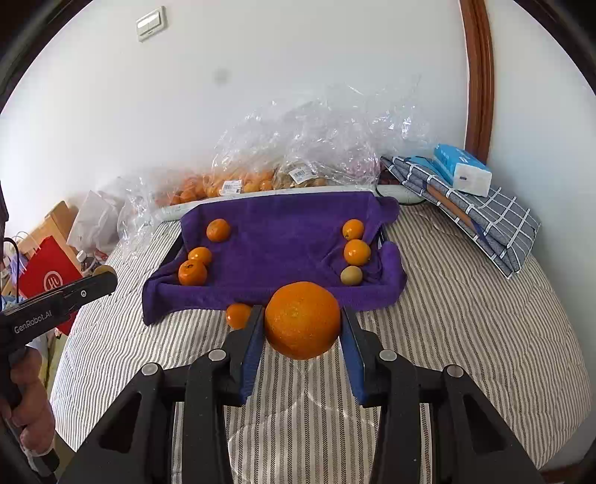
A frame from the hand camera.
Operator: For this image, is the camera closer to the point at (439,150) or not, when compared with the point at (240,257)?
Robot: no
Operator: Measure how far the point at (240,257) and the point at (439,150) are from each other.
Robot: roughly 46.6 centimetres
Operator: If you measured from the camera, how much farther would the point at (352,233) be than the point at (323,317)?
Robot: roughly 21.5 centimetres
